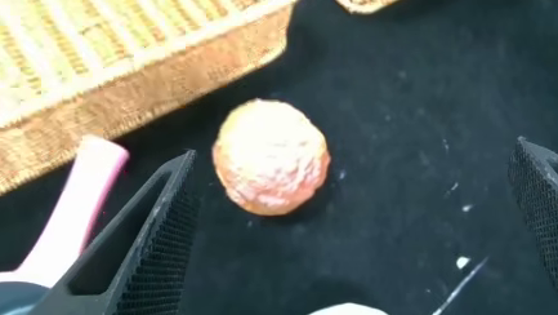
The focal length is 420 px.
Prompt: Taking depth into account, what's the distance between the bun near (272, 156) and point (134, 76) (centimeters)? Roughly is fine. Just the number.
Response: 9

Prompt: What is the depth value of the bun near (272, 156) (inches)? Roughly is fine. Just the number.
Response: 10

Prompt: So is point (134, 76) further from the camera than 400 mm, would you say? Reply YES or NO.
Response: NO

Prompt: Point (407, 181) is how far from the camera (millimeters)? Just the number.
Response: 315

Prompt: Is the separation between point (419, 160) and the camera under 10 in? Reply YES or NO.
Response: NO

